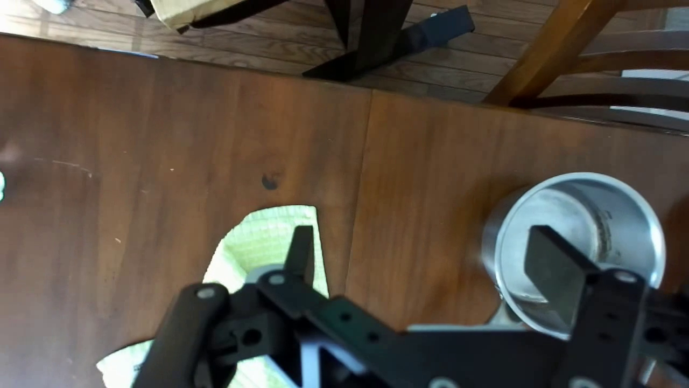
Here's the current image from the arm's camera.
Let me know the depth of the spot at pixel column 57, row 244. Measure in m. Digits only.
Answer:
0.434
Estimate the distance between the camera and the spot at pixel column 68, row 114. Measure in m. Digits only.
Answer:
0.427
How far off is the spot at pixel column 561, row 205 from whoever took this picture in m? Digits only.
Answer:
0.433
